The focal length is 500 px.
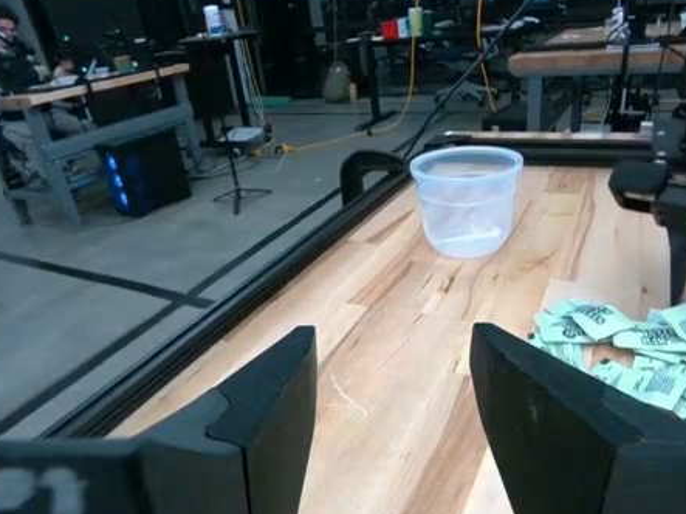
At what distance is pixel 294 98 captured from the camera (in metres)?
5.42

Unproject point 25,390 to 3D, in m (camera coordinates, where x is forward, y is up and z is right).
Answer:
(1.704, -0.455, -1.076)

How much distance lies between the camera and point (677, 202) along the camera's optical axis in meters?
0.35

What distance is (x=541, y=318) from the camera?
0.37 m

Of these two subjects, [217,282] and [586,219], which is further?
[217,282]

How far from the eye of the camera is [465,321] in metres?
0.39

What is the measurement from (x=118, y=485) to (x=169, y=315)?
2.14m

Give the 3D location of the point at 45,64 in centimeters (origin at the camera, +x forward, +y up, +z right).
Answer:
(292.4, 111.6, -172.1)

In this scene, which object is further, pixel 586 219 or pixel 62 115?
pixel 62 115

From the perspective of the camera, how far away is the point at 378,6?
432.9cm

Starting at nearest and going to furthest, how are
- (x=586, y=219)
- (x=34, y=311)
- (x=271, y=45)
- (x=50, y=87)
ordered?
1. (x=586, y=219)
2. (x=34, y=311)
3. (x=50, y=87)
4. (x=271, y=45)

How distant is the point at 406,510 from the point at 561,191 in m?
0.48

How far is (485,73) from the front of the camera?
11.199ft

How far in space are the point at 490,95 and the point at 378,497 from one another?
11.218 feet

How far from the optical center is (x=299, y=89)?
5.29 meters

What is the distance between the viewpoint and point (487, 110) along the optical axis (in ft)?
11.63

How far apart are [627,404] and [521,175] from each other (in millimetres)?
647

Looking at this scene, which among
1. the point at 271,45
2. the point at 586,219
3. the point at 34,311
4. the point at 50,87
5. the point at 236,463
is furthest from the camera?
the point at 271,45

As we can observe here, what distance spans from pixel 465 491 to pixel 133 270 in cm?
248.6

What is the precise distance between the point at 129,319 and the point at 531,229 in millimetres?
1886

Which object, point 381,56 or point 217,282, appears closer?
point 217,282

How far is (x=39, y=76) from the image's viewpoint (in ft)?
9.39

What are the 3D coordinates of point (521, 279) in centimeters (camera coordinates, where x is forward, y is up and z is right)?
(43.5, -2.0, 15.6)
